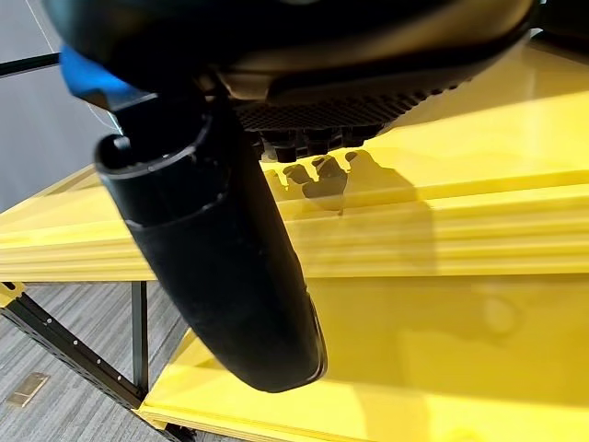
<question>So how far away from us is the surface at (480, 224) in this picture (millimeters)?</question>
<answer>106 millimeters</answer>
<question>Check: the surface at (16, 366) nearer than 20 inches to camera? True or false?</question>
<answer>false</answer>
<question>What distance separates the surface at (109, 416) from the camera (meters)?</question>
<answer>0.747 meters</answer>
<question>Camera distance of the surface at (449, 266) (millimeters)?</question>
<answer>113 millimeters</answer>
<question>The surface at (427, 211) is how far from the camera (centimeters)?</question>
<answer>10.8 centimeters</answer>
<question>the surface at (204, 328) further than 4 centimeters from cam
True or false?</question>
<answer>true</answer>
